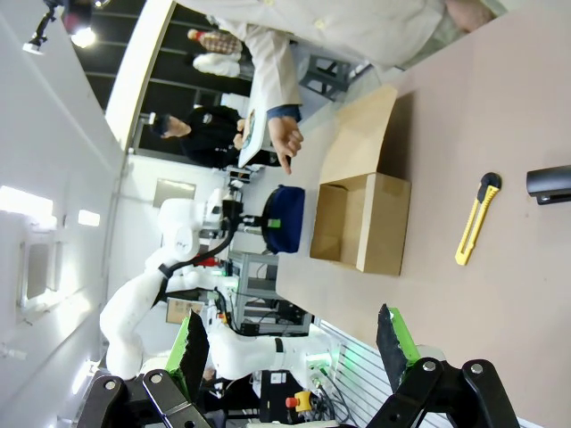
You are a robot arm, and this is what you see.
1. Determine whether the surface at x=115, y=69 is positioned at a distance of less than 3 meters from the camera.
No
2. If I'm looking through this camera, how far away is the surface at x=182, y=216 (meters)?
0.886 meters
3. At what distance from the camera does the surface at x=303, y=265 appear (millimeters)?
1029 millimeters
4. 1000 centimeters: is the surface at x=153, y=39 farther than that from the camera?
No
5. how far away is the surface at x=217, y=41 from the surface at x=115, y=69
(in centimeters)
250.8 centimeters
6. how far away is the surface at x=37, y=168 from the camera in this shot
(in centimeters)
222.8 centimeters
